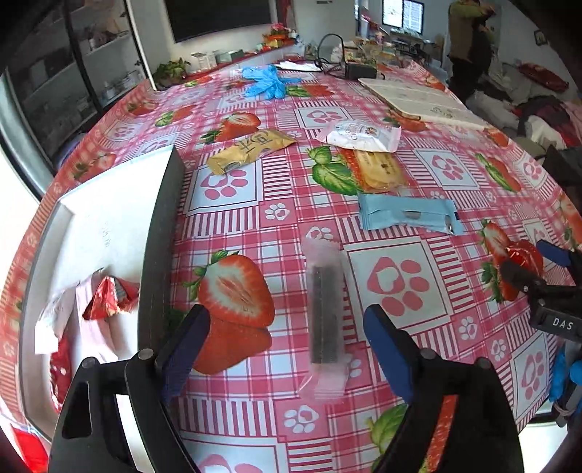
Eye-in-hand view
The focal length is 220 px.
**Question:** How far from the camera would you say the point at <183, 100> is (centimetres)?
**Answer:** 38.3

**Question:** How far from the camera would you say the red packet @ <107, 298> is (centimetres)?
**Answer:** 11.6

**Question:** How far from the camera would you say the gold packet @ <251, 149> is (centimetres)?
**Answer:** 20.8

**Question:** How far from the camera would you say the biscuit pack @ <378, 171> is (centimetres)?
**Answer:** 17.9

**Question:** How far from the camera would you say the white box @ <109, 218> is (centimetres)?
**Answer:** 18.9

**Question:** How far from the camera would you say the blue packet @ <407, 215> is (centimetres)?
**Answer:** 15.3

